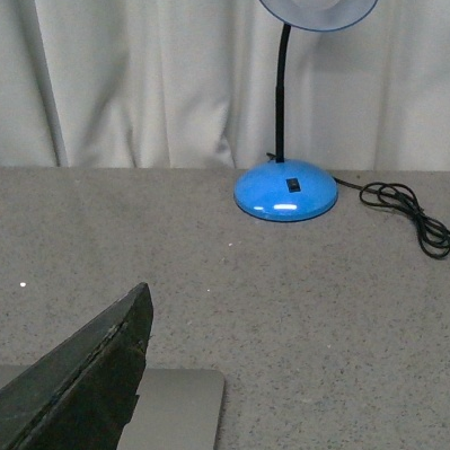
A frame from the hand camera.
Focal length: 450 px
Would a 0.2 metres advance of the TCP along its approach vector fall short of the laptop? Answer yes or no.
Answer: no
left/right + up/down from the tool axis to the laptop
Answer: left: 0.093 metres, then down: 0.236 metres
